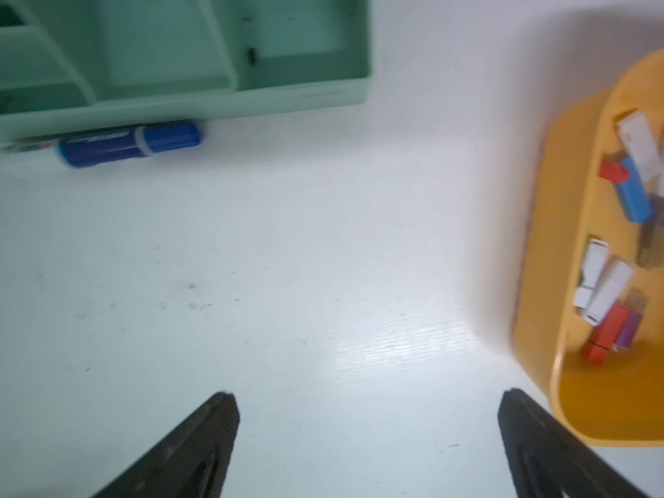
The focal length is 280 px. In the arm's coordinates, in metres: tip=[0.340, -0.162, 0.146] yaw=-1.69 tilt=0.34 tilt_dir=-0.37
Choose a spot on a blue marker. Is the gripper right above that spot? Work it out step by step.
Blue marker: at (131, 144)
Spot straight below the gripper: (356, 286)
Error right in the image ~ -0.148 m
Error up in the image ~ 0.100 m
Image right, in the arm's axes = (cos(yaw), sin(yaw)) = (cos(-1.69), sin(-1.69)) = (-0.119, -0.993)
Image up, in the arm's axes = (-sin(yaw), cos(yaw)) = (0.993, -0.119)
Move = error right * image right + error up * image up = -0.148 * (-0.119, -0.993) + 0.100 * (0.993, -0.119) = (0.117, 0.135) m
New position = tip + move = (0.340, -0.162) + (0.117, 0.135) = (0.457, -0.027) m
Length of the move = sqrt(0.117**2 + 0.135**2) = 0.179 m
Lined up (within 0.02 m)? 0.179 >= 0.02, so no
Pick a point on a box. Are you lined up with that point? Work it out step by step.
Box: at (535, 258)
Spot straight below the gripper: (356, 286)
Error right in the image ~ 0.139 m
Error up in the image ~ 0.025 m
Image right, in the arm's axes = (cos(yaw), sin(yaw)) = (cos(-1.69), sin(-1.69)) = (-0.119, -0.993)
Image up, in the arm's axes = (-sin(yaw), cos(yaw)) = (0.993, -0.119)
Move = error right * image right + error up * image up = 0.139 * (-0.119, -0.993) + 0.025 * (0.993, -0.119) = (0.008, -0.141) m
New position = tip + move = (0.340, -0.162) + (0.008, -0.141) = (0.348, -0.303) m
Length of the move = sqrt(0.008**2 + (-0.141)**2) = 0.141 m
Lined up (within 0.02 m)? 0.141 >= 0.02, so no
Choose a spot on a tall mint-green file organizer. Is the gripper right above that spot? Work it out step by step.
Tall mint-green file organizer: at (169, 56)
Spot straight below the gripper: (356, 286)
Error right in the image ~ -0.118 m
Error up in the image ~ 0.151 m
Image right, in the arm's axes = (cos(yaw), sin(yaw)) = (cos(-1.69), sin(-1.69)) = (-0.119, -0.993)
Image up, in the arm's axes = (-sin(yaw), cos(yaw)) = (0.993, -0.119)
Move = error right * image right + error up * image up = -0.118 * (-0.119, -0.993) + 0.151 * (0.993, -0.119) = (0.164, 0.099) m
New position = tip + move = (0.340, -0.162) + (0.164, 0.099) = (0.504, -0.063) m
Length of the move = sqrt(0.164**2 + 0.099**2) = 0.192 m
Lined up (within 0.02 m)? 0.192 >= 0.02, so no
